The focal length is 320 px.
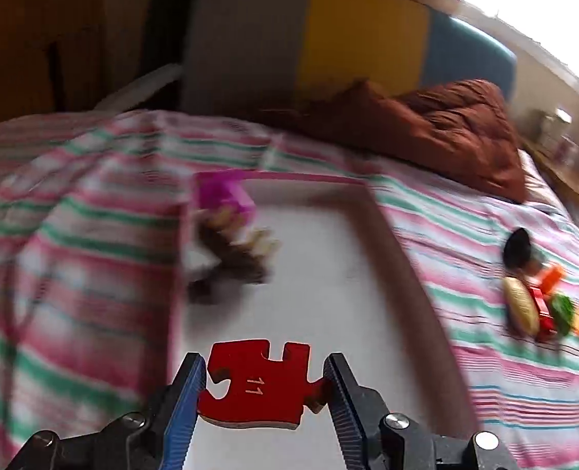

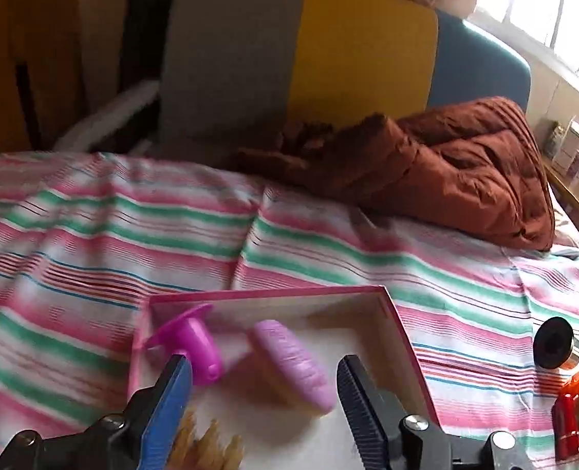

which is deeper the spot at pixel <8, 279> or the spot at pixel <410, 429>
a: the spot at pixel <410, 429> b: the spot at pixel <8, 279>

b: the spot at pixel <8, 279>

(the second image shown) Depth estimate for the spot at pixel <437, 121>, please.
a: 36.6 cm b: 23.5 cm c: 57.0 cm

c: 57.0 cm

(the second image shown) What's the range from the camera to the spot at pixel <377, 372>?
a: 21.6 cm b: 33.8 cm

a: 21.6 cm

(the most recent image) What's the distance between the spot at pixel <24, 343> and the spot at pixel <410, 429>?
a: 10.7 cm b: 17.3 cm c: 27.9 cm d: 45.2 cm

c: 27.9 cm

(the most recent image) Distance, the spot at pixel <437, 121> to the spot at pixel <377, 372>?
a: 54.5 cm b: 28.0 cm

a: 54.5 cm

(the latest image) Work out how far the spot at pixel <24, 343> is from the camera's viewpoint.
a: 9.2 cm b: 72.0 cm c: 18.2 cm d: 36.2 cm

c: 18.2 cm

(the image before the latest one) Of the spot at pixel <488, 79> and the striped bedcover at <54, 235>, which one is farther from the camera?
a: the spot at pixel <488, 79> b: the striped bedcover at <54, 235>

a: the spot at pixel <488, 79>

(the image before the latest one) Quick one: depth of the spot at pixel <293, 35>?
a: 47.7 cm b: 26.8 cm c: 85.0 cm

c: 85.0 cm

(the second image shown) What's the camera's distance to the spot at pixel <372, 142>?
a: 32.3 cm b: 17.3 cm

a: 32.3 cm

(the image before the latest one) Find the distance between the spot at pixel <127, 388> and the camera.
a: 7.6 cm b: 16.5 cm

b: 16.5 cm

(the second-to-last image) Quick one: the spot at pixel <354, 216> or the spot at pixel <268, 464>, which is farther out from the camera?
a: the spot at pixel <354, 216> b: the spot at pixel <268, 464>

a: the spot at pixel <354, 216>

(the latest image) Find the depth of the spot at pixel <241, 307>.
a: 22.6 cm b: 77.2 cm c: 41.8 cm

a: 22.6 cm

